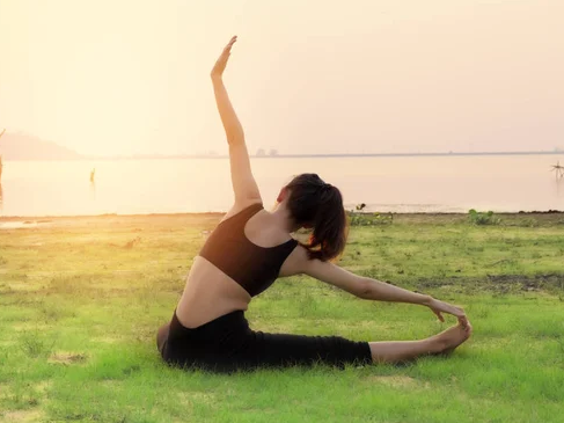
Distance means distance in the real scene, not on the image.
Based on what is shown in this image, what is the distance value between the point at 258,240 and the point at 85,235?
20642 mm

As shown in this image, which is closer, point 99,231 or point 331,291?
point 331,291

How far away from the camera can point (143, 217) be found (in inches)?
1561

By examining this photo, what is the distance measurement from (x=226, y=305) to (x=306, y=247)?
0.81m

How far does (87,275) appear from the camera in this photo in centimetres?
1467

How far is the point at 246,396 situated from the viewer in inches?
241

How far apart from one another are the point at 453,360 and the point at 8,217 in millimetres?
37503

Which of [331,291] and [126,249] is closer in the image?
[331,291]

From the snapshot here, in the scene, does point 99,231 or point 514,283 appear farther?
point 99,231

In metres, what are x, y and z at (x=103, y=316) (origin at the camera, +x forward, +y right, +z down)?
(10.10, -2.24, 1.32)

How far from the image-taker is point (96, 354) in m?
7.80

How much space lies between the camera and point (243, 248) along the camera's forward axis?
6.59 m

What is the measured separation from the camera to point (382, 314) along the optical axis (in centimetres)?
1030

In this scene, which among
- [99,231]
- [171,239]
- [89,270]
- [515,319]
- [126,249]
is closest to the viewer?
[515,319]

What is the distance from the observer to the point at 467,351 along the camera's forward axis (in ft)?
25.5

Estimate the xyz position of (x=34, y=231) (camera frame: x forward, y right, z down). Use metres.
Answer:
(29.16, -8.97, 0.71)

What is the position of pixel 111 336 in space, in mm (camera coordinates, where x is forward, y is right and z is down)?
(8920, -1885, 1385)

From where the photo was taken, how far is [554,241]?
2092 cm

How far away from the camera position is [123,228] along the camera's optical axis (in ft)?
97.9

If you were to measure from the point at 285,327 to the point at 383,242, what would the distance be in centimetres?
1234

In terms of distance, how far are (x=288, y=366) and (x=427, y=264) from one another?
388 inches

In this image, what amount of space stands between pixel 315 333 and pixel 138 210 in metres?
44.7

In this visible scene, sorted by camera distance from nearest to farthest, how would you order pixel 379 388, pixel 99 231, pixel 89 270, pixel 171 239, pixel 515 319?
pixel 379 388
pixel 515 319
pixel 89 270
pixel 171 239
pixel 99 231
